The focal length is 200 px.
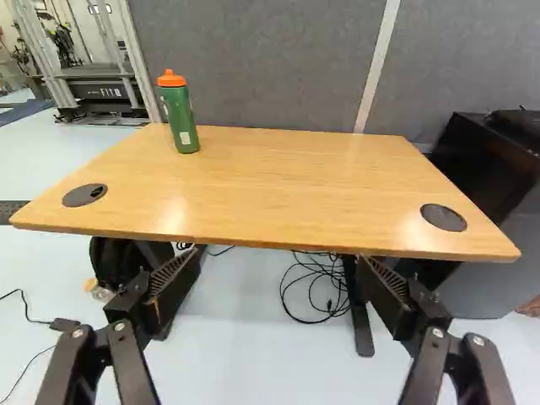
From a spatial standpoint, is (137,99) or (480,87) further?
(137,99)

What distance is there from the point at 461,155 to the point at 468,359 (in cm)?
90.6

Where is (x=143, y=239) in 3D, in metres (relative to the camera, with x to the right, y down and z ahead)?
(-0.269, 0.058, 0.402)

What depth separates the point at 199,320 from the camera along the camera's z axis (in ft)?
2.95

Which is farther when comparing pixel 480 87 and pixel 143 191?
pixel 480 87

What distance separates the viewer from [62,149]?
2.18 metres

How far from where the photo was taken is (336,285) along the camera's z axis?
1.05 m

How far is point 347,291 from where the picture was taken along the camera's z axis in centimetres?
103.2

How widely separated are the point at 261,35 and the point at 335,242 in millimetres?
726

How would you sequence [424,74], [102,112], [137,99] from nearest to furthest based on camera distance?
[424,74] → [137,99] → [102,112]

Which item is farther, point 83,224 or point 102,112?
point 102,112

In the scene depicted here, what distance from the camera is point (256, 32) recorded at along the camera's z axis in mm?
664

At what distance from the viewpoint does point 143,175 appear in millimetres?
544

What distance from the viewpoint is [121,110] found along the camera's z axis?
2685mm

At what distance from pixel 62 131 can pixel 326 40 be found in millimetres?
3588

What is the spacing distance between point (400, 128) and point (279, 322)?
98.7cm

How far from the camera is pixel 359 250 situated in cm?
38.6

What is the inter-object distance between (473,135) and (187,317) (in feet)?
4.37

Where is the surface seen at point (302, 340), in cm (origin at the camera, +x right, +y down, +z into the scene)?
(10.6, 55.2, 85.0)

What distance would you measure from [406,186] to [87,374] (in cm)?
64.8

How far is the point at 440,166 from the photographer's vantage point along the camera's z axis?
2.757 ft

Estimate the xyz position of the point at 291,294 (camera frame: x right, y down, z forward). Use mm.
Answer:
(69, 415, 999)

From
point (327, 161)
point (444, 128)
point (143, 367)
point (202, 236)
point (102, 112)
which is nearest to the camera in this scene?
point (143, 367)
